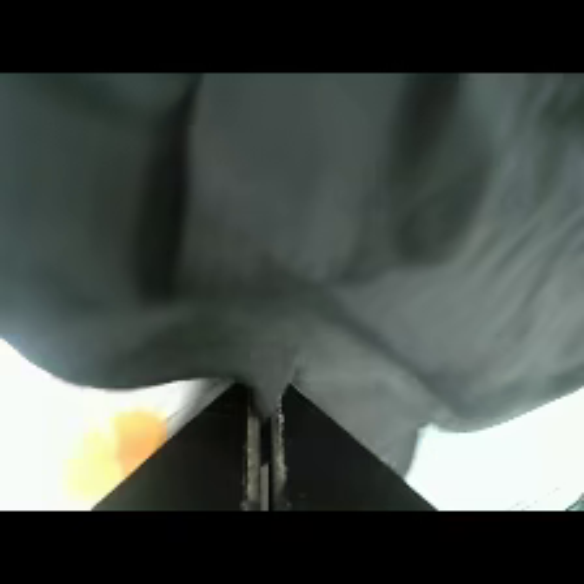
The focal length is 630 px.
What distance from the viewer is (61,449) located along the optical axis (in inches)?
7.67

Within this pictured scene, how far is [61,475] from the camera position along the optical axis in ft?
0.658

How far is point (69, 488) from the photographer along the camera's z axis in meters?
0.206

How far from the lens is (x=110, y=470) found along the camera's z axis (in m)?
0.214

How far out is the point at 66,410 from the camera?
18.8 cm

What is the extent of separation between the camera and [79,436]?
19.7 cm

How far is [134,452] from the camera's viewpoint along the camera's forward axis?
217 millimetres

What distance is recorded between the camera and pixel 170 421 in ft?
0.725
